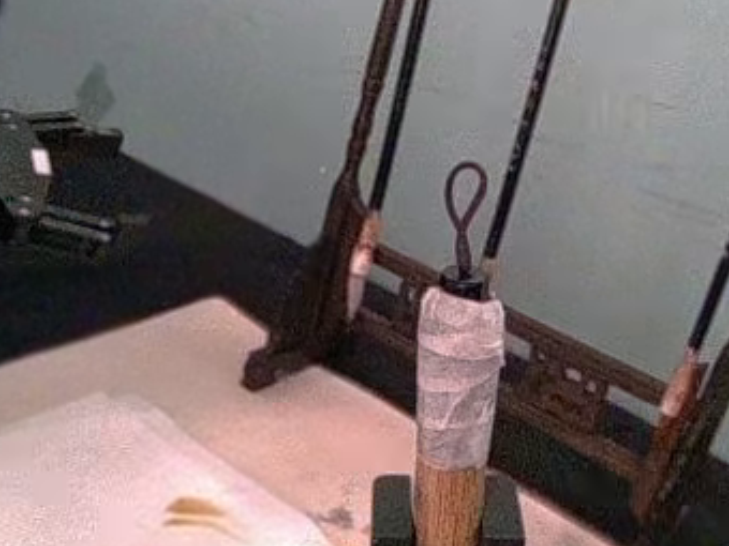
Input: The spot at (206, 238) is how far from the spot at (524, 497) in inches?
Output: 15.4
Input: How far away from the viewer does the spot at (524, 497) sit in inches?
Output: 19.8
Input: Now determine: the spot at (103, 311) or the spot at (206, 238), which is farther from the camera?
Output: spot at (206, 238)
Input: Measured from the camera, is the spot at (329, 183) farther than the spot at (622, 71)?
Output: yep
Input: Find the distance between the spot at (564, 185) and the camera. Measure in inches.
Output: 24.5
